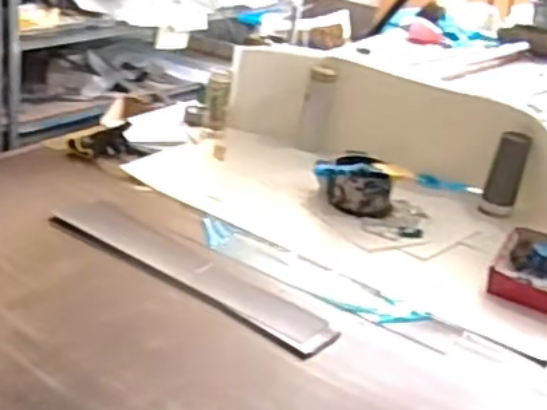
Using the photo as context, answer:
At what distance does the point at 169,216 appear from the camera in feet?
4.806

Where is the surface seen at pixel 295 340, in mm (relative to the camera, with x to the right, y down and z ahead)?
(32, 206, 1161)

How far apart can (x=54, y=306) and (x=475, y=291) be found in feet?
2.390

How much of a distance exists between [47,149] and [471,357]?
99.2 centimetres

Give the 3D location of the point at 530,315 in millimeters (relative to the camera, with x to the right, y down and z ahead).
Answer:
(430, 187, 1345)

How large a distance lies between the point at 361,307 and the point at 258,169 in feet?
1.818

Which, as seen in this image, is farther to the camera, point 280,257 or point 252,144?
point 252,144

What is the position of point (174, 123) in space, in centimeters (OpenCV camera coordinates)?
(-24.5, -20.1, 188.4)

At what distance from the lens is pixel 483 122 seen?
1.705m

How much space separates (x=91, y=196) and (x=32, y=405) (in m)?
0.602

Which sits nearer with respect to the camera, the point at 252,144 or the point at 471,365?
the point at 471,365

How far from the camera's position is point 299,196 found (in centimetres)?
163.2

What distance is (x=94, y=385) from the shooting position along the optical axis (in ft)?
3.296

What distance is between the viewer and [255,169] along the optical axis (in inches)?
69.36

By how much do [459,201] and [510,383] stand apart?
23.31 inches

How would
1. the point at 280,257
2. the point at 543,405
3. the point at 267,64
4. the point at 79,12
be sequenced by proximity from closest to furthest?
the point at 543,405
the point at 280,257
the point at 267,64
the point at 79,12

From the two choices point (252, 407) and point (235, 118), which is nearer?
point (252, 407)

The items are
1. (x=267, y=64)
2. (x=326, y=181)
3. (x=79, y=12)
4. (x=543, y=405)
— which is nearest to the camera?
(x=543, y=405)

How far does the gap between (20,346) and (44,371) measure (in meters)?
0.071

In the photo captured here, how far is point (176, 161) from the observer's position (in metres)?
1.734

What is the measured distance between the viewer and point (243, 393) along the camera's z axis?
3.391 feet

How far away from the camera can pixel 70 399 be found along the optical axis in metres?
0.969

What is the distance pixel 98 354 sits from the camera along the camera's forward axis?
1067 mm
